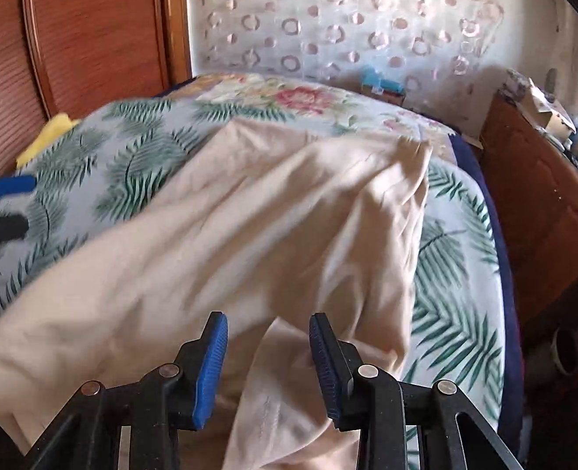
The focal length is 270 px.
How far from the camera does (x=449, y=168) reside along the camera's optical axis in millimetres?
261

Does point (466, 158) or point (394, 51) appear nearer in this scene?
point (466, 158)

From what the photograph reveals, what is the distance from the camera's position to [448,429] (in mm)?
46

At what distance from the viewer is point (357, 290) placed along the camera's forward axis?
13.4 centimetres

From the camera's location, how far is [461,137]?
3.527ft

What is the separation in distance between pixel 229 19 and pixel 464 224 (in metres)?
2.20

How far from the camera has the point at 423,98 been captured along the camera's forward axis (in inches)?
61.42

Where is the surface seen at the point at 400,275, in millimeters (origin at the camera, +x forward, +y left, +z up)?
(133, -59, -20)

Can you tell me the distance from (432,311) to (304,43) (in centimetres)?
201.5

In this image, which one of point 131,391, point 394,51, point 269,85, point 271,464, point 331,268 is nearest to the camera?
point 131,391

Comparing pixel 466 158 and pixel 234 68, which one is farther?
pixel 234 68

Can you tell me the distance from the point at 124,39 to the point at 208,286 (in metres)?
1.28

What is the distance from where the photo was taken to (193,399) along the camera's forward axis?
0.202 feet

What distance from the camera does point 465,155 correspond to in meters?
0.93

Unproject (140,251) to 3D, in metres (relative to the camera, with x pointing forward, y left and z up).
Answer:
(0.148, 0.090, -0.009)

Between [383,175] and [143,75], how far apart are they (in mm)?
1317

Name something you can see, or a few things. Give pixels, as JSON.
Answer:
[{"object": "wooden wardrobe", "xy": [95, 27]}]

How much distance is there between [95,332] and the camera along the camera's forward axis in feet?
0.37
